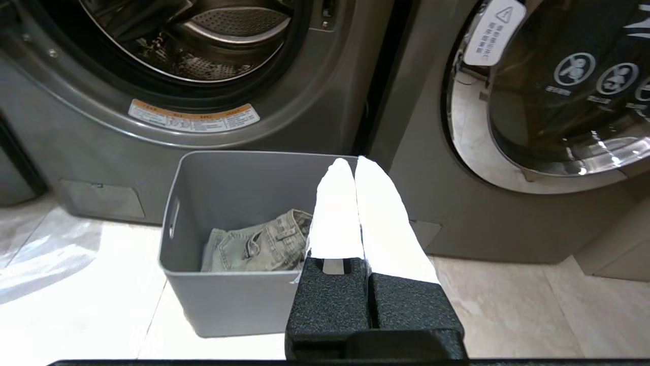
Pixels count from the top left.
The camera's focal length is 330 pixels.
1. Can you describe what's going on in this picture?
Two dark grey front-loading laundry machines stand side by side on a pale tiled floor. In front of them is a grey bin with a folded or crumpled garment inside, and a gripper with white fingers reaches in from the bottom of the view.
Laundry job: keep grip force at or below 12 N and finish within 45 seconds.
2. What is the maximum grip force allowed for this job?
12 N
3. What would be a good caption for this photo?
A gripper reaches toward a grey bin of clothing in front of two laundry machines.
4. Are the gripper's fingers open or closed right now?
The gripper looks closed, with its two white fingers side by side.
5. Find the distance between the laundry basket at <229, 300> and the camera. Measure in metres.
~0.546 metres
